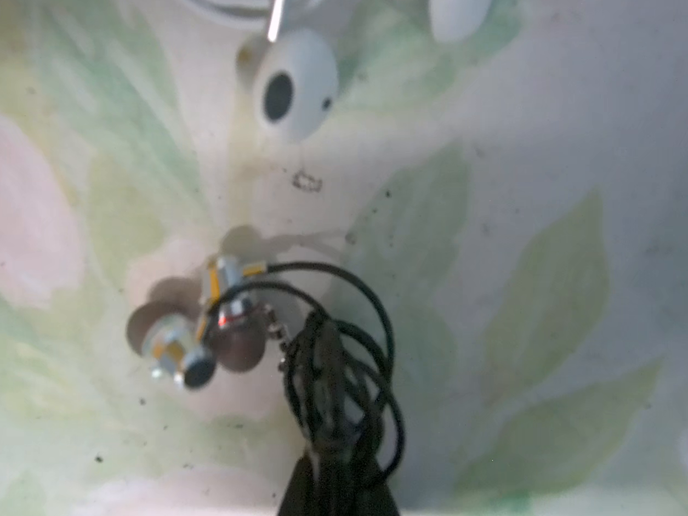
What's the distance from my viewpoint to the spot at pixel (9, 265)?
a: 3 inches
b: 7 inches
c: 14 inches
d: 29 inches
a

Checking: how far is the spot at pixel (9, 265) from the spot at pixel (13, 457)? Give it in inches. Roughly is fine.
2 inches

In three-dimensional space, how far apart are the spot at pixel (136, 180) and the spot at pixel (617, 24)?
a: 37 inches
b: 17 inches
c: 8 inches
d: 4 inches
d

